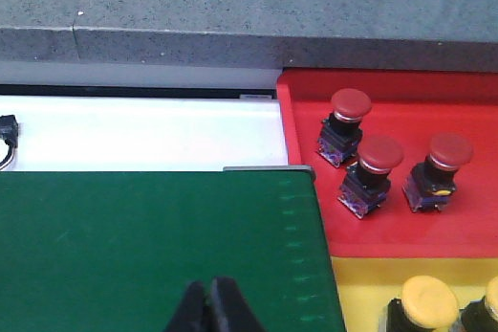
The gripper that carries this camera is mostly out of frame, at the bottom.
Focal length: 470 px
[request] What's the forward offset of the red-capped button near (x=351, y=103) from the fingertips along the tool axis?
[reply] The forward distance from the fingertips along the tool axis to the red-capped button near (x=351, y=103) is 0.346 metres.
[request] How far ahead, along the approach direction, is the red button near (x=380, y=153) from the gripper fingers?
[reply] Projected onto the approach axis, the distance from the fingertips to the red button near (x=380, y=153) comes to 0.291 metres.
[request] lateral offset of the red-capped button near (x=351, y=103) from the end effector's fingertips.
[reply] The lateral move that lines the hand up with the red-capped button near (x=351, y=103) is 0.129 metres right.
[request] Relative to the hand, does the red button near (x=380, y=153) fall on the left or right?
[reply] The red button near (x=380, y=153) is positioned to the gripper's right.
